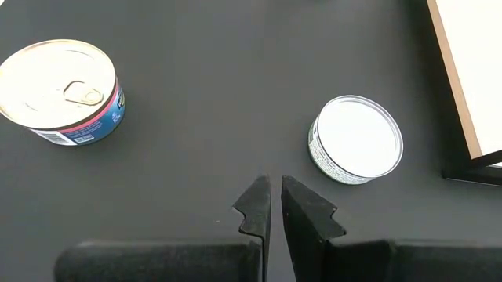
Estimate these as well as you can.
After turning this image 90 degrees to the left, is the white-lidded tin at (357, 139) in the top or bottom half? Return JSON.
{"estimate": "top"}
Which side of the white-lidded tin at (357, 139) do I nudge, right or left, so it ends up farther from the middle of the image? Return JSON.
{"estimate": "left"}
